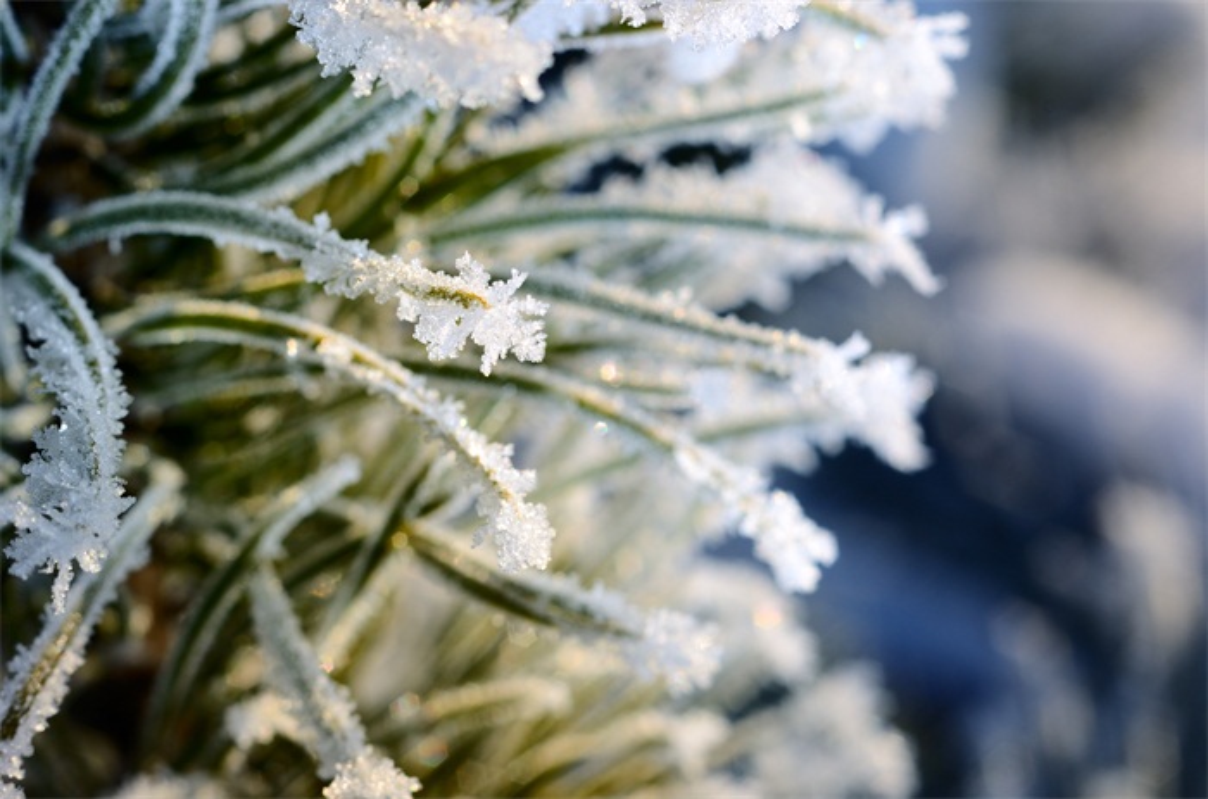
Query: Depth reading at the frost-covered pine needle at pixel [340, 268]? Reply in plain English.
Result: In this image, the depth of the frost-covered pine needle at pixel [340, 268] is roughly 7.8 centimeters.
